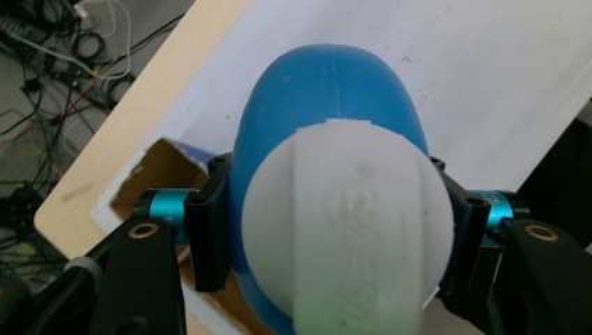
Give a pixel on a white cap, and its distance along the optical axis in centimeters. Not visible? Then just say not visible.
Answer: (348,224), 5.4 centimeters
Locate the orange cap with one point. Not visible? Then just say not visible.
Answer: not visible
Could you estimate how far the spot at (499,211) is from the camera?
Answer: 8.3 centimeters
